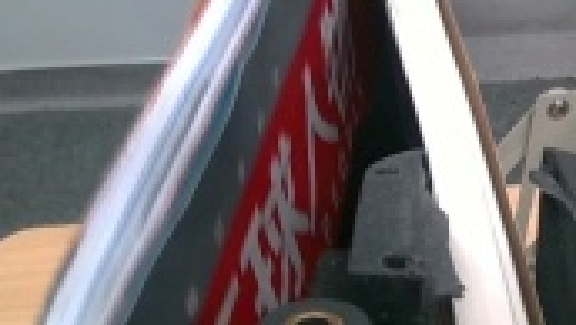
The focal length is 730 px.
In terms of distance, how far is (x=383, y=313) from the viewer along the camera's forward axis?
7.4 centimetres

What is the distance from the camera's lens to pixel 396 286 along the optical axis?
74 mm

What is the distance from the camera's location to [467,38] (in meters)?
1.744

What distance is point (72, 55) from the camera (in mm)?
1647

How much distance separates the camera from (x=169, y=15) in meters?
1.573

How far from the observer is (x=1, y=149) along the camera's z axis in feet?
5.226

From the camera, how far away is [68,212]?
1.429 meters

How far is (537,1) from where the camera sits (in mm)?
1855

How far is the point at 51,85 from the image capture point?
1682mm
